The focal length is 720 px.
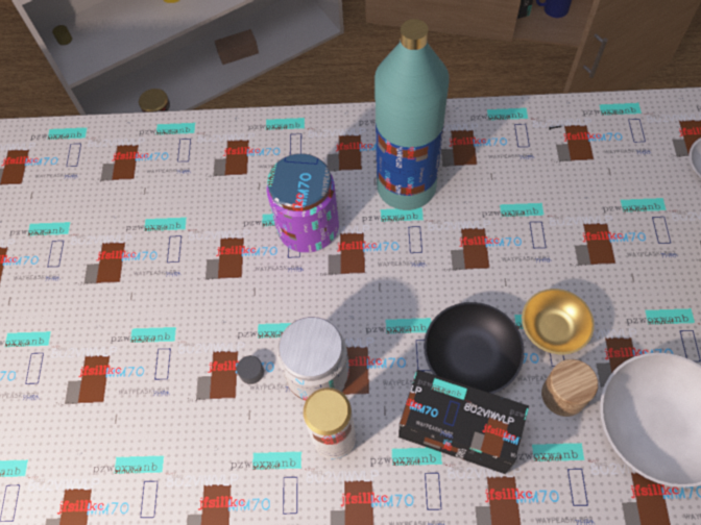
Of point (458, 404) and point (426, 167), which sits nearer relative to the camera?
point (458, 404)

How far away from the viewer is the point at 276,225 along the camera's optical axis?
98.0cm

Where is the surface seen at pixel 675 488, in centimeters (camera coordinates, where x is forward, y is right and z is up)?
(85.3, 38.5, -26.8)

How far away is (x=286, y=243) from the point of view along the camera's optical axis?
1004 mm

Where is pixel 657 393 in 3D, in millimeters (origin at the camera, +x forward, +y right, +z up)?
(900, 385, -164)

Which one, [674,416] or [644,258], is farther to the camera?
[644,258]

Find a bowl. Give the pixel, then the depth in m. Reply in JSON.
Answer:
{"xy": [475, 346], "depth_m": 0.938}

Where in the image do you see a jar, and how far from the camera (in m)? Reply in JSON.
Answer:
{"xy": [303, 202], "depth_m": 0.905}

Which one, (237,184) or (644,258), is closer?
(644,258)

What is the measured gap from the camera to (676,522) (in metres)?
0.836

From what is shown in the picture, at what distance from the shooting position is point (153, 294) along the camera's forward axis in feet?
3.269

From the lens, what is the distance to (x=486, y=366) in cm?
92.6

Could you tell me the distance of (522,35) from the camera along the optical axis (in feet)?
7.098

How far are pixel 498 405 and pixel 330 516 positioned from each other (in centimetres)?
23.9

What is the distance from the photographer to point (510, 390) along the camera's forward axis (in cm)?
91.4

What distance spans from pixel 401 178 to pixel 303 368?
0.297 m

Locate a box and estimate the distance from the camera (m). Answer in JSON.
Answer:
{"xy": [463, 422], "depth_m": 0.825}

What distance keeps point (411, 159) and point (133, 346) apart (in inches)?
17.56

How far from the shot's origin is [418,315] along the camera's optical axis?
0.966m

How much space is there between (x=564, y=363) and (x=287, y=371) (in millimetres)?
333
